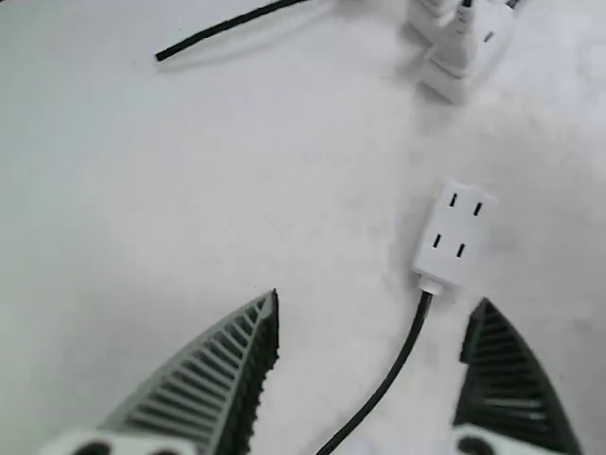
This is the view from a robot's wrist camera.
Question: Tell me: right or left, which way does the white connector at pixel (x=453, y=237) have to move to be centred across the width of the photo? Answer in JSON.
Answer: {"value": "left"}

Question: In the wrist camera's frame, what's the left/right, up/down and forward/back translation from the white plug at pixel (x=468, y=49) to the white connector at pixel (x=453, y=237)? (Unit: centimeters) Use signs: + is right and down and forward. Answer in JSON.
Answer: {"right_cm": -0.9, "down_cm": 9.1, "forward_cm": -0.4}

